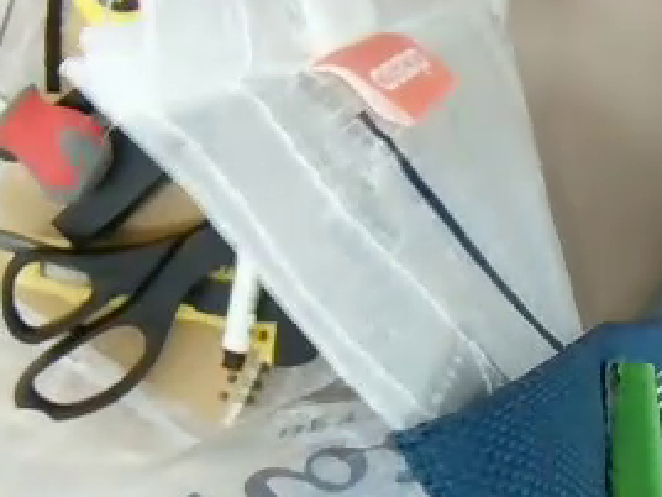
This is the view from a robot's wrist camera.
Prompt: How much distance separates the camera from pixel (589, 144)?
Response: 36.5 centimeters.

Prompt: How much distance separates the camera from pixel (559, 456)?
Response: 10.6 centimeters.

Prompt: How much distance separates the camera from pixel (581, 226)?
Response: 37.0 centimeters.

